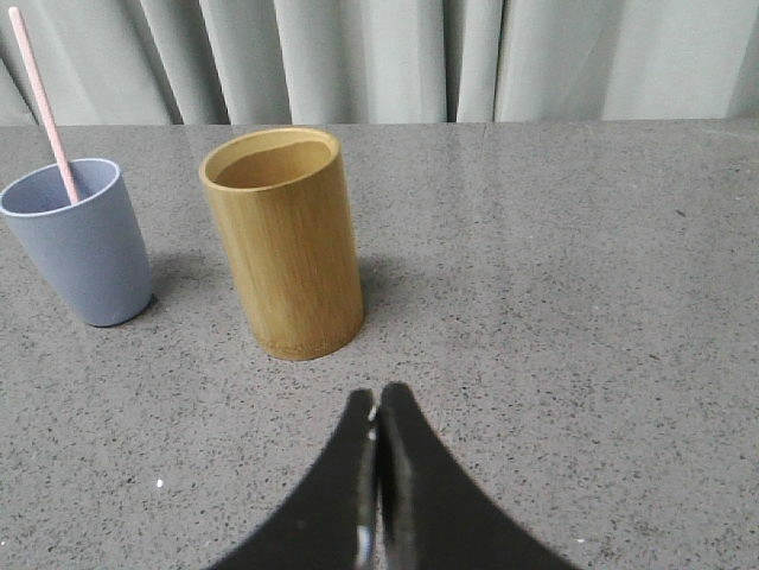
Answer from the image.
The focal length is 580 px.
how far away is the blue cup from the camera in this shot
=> approx. 15 inches
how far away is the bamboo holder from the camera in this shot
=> approx. 12 inches
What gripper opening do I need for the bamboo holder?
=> approx. 3 inches
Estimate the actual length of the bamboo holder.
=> approx. 6 inches
